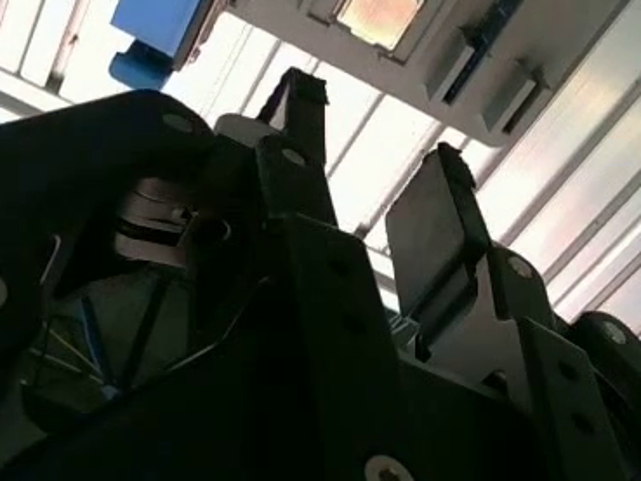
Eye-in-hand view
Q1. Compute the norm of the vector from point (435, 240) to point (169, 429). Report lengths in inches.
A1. Approximately 3 inches.

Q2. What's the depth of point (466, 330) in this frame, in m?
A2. I'd estimate 0.12 meters.

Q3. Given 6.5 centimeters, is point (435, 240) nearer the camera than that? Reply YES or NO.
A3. NO

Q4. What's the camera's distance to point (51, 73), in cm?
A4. I'd say 38 centimeters.

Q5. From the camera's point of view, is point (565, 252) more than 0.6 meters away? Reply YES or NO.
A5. NO

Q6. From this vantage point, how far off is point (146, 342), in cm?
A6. 146 centimeters, roughly.

